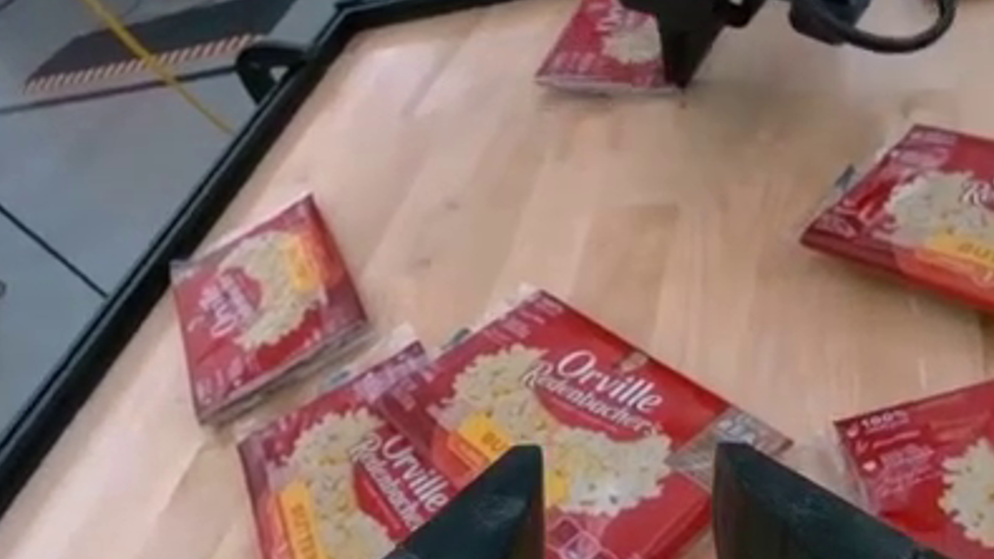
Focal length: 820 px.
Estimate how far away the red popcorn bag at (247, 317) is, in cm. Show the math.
Physical size ≈ 10.1 cm
Endpoints: (185, 349), (342, 269)
Apparent size = √((342 − 185)² + (349 − 269)²) = 176 px
Distance = focal length × physical size ÷ apparent size = 820 × 10.1 ÷ 176 = 47.1 cm
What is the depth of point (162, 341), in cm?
50.5
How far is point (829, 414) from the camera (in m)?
0.323
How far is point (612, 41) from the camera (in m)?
0.555
